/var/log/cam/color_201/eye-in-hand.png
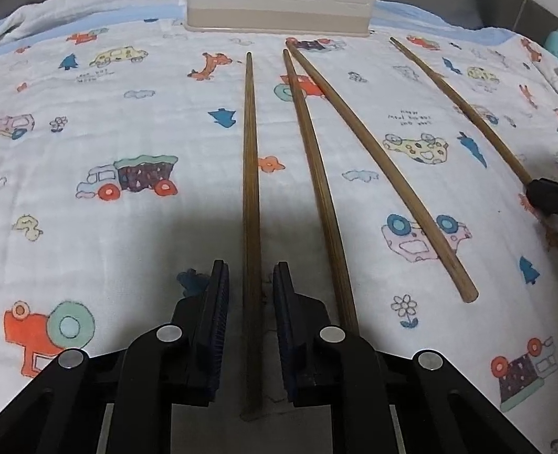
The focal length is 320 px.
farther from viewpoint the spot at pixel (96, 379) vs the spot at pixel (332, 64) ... the spot at pixel (332, 64)
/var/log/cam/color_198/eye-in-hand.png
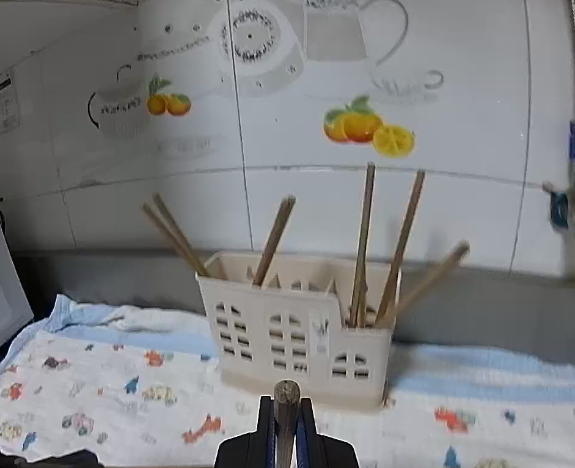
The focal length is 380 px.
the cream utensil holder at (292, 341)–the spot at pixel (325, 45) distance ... 12.5 inches
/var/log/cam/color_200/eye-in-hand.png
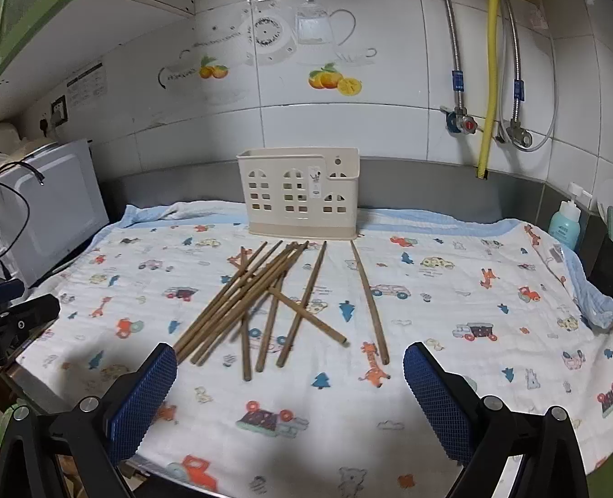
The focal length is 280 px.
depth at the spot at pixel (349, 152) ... 17.6 inches
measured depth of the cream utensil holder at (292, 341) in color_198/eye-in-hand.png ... 13.8 inches
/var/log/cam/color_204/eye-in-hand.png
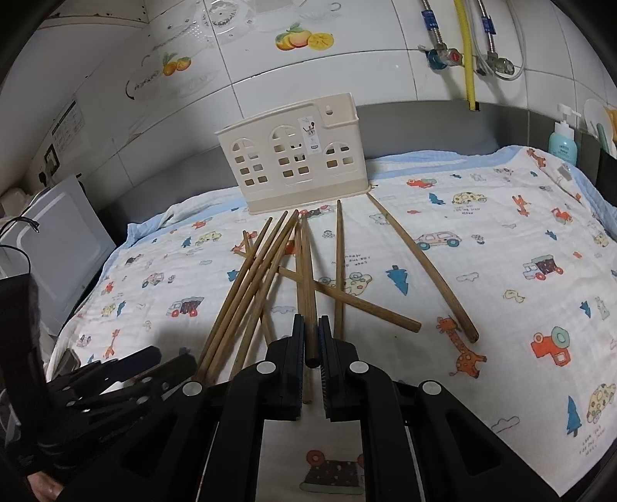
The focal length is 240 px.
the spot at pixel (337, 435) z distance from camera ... 4.6 inches
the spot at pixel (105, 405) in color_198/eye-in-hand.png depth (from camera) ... 15.1 inches
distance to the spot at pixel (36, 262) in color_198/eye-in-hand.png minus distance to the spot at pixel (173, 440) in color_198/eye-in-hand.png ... 10.1 inches
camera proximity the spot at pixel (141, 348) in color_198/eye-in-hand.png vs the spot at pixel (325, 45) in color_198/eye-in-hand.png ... the spot at pixel (325, 45) in color_198/eye-in-hand.png
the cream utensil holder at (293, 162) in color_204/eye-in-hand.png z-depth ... 11.8 inches
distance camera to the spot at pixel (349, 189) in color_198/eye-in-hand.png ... 17.1 inches
